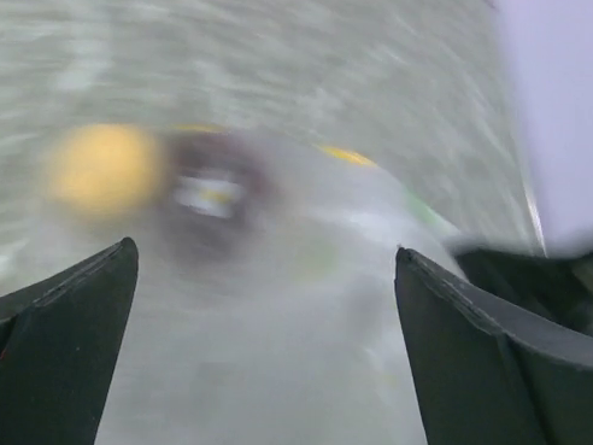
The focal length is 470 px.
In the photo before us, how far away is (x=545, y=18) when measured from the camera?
0.76 m

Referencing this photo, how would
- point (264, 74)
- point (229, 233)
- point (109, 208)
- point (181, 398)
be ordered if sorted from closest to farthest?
point (109, 208), point (181, 398), point (229, 233), point (264, 74)

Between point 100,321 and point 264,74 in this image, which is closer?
point 100,321

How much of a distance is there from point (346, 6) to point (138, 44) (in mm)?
293

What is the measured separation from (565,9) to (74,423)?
2.846 feet

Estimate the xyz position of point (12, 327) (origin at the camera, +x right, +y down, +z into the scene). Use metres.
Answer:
(-0.050, 0.019, 0.083)

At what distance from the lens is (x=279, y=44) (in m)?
0.53

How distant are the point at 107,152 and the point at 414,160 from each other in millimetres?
400

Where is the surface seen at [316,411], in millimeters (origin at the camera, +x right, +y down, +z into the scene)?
(19, 185, 470)

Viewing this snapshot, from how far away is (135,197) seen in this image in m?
0.36

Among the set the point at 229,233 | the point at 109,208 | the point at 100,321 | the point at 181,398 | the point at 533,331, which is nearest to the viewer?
the point at 533,331

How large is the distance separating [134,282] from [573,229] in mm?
768

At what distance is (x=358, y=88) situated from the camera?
586mm

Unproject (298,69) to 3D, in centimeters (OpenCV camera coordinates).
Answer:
(0.2, -17.8, 53.9)

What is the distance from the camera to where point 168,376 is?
400mm

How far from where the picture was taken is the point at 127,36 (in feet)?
1.43

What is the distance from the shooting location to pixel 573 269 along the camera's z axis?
0.31m

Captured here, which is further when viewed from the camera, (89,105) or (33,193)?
(89,105)

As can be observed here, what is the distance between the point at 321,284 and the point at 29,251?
0.27 metres

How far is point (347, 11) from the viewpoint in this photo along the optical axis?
0.60m

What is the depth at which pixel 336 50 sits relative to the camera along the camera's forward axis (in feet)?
1.90

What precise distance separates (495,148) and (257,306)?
472mm
